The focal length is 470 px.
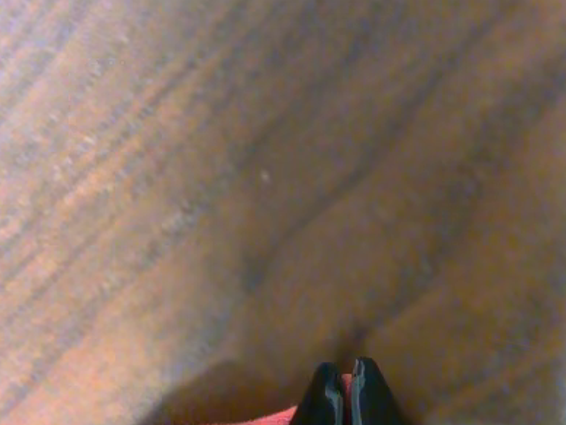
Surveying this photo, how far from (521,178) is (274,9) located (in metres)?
0.059

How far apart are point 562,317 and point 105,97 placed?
0.107m

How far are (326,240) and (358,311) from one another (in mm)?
16

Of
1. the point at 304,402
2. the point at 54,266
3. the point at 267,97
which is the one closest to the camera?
the point at 304,402

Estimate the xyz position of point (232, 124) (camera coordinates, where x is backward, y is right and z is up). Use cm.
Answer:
(-10.3, -1.0, 1.8)

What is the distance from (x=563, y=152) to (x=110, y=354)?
11.0 cm

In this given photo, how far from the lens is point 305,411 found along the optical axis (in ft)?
0.238

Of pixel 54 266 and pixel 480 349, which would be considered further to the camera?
pixel 54 266

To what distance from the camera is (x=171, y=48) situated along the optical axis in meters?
0.107

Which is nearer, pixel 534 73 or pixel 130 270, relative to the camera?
pixel 534 73

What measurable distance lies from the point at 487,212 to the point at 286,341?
0.163 feet

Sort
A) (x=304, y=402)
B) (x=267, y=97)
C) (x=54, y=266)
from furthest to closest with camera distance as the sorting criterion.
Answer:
(x=54, y=266) > (x=267, y=97) > (x=304, y=402)

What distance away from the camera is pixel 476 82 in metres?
0.084

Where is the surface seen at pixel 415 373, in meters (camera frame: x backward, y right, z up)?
(-0.092, 0.027, -0.032)

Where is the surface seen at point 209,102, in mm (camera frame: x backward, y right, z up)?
(-104, -15, 23)

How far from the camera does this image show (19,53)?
0.122 metres

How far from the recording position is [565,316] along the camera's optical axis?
8.1 centimetres

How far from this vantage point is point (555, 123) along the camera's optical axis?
8.0 centimetres

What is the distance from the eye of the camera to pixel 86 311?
0.396 ft

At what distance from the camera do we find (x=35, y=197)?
0.123m

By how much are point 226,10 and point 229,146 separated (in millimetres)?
28

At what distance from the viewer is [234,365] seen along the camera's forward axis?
10.7 centimetres

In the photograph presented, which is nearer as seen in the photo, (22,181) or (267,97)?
(267,97)
